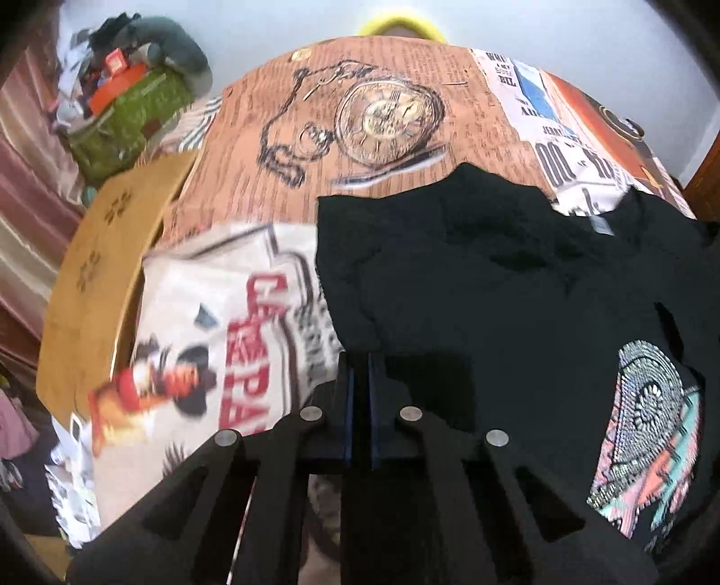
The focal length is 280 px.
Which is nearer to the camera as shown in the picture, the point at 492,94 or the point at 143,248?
the point at 492,94

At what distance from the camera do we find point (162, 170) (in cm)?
37.0

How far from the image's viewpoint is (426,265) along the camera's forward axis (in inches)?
5.35

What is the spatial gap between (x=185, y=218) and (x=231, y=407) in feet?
0.68

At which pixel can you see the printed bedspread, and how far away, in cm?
(374, 113), 27.5 cm

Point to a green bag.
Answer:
[131,122]

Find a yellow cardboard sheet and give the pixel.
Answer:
(99, 279)

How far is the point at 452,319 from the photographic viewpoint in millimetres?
122

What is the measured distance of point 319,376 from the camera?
0.16 m

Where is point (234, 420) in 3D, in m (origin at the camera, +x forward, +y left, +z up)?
(0.148, 0.081, -0.083)

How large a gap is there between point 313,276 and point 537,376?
0.19 m

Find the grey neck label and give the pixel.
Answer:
(602, 223)

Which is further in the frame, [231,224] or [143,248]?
[143,248]

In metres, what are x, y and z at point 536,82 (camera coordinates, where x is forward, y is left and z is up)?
(0.278, -0.277, 0.329)

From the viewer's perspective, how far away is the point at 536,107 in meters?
0.26

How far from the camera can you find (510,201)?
0.499 ft

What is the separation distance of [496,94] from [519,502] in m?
0.41

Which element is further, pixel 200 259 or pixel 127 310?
pixel 127 310

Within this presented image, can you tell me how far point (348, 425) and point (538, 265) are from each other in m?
0.13

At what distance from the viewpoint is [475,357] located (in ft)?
0.37

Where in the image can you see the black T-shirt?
(518, 288)

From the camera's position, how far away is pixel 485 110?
251mm
